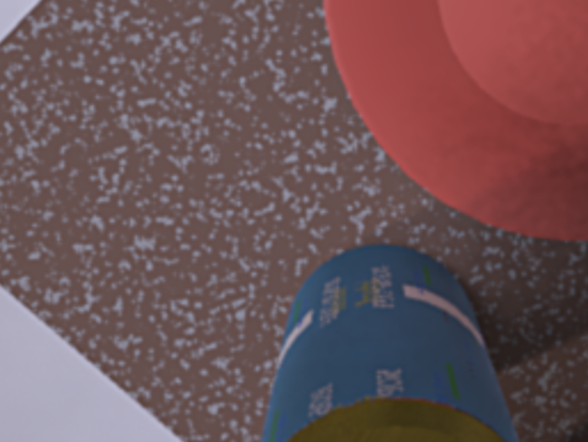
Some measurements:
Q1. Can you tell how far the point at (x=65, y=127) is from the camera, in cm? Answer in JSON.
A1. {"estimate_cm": 29.4}

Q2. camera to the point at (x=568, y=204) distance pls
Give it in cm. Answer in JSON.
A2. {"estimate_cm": 27.3}

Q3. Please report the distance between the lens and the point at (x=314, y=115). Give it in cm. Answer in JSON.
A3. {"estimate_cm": 28.6}

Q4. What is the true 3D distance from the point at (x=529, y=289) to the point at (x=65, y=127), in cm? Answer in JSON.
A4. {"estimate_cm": 16.9}

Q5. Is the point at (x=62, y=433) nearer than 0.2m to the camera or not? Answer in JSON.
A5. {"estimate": false}

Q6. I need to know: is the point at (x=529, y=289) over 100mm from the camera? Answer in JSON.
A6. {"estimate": true}

